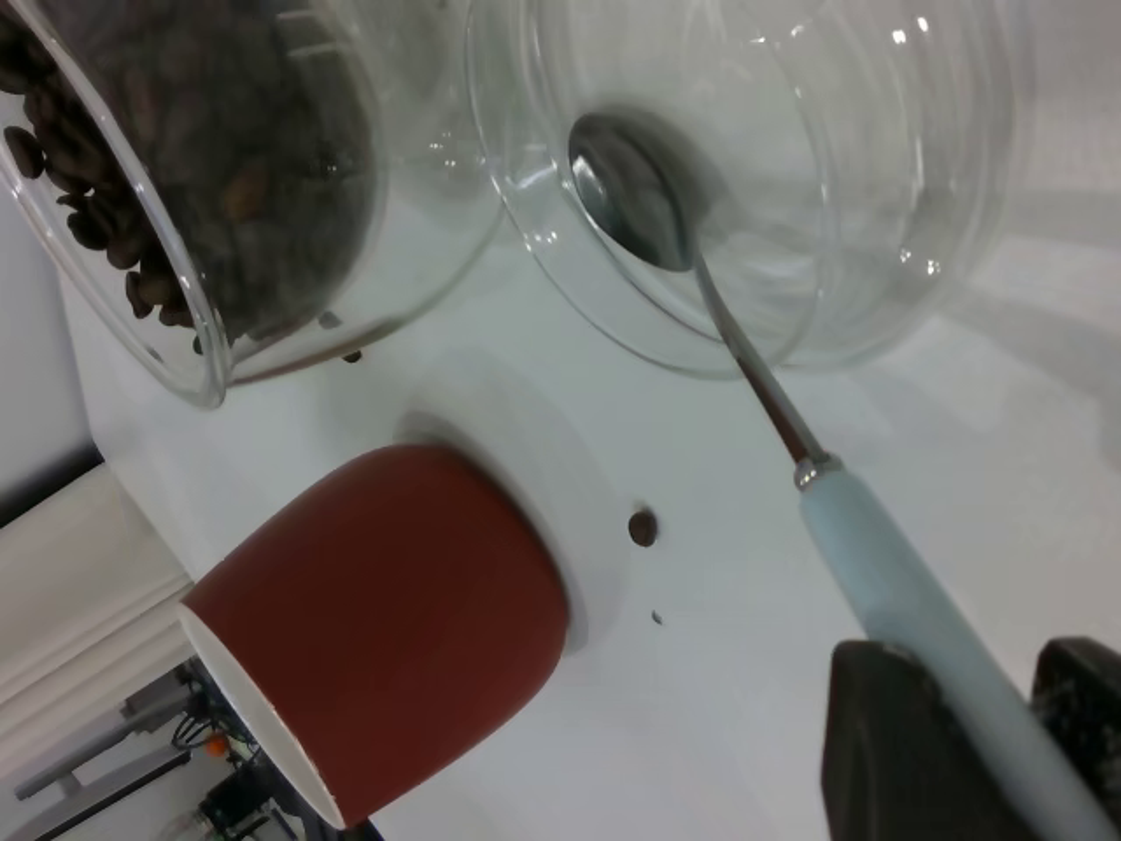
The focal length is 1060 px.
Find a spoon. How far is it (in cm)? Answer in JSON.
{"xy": [633, 183], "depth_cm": 18.8}
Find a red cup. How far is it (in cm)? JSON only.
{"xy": [387, 622], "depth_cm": 28.0}
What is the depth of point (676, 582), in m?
0.26
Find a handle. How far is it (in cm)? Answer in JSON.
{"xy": [901, 605], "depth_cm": 11.3}
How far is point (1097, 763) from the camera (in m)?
0.11
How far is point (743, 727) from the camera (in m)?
0.28
